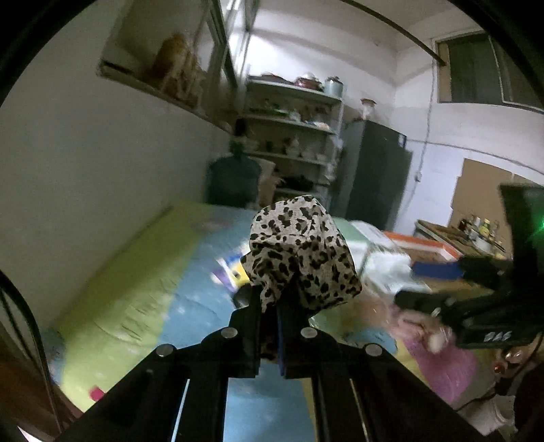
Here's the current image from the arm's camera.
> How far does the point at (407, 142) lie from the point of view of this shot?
190.2 cm from the camera.
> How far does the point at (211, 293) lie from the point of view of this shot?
23.2 cm from the camera.
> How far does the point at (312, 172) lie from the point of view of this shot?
227.7 cm from the camera.
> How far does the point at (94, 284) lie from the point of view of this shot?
19.1 cm from the camera.
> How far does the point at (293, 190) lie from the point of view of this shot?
209.6 cm from the camera.
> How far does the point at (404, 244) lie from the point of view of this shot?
44.9 cm from the camera.
